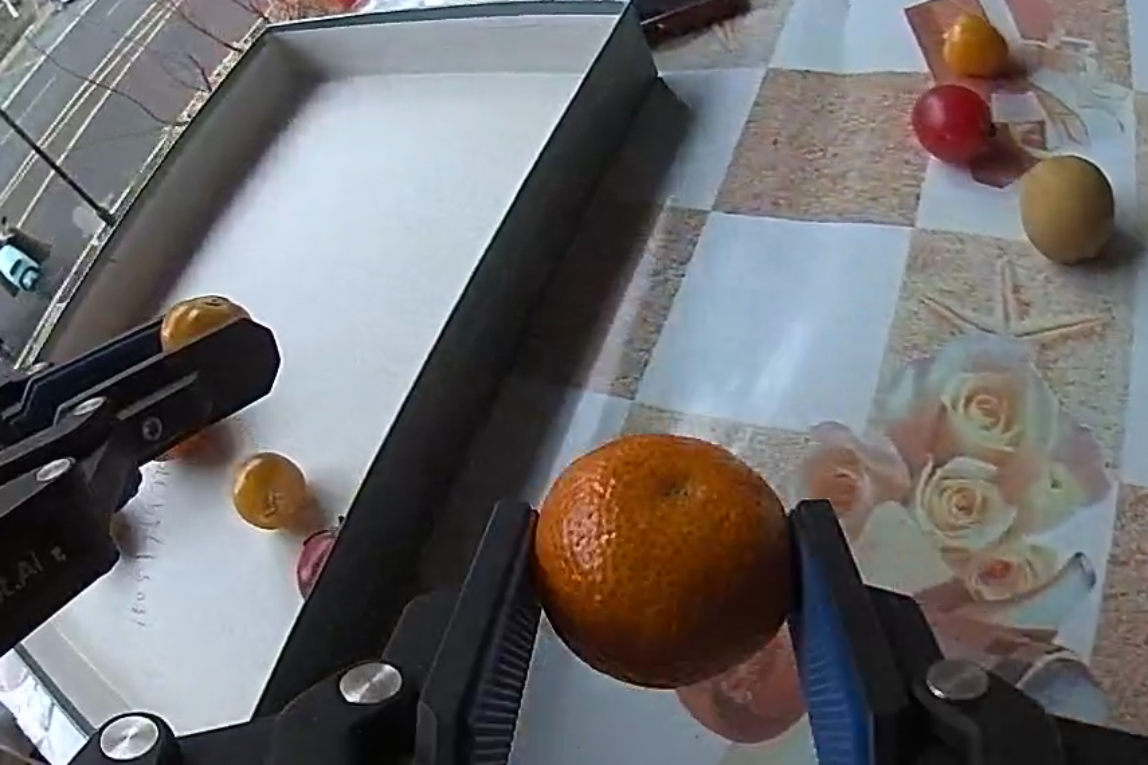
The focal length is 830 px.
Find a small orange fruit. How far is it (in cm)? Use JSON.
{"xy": [667, 568], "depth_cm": 10.2}
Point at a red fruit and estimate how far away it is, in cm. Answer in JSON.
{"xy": [951, 120], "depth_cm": 21.8}
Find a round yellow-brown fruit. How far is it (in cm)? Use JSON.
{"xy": [1064, 193], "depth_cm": 18.7}
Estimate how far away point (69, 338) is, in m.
0.29
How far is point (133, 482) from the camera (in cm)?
13.0
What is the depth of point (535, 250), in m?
0.24
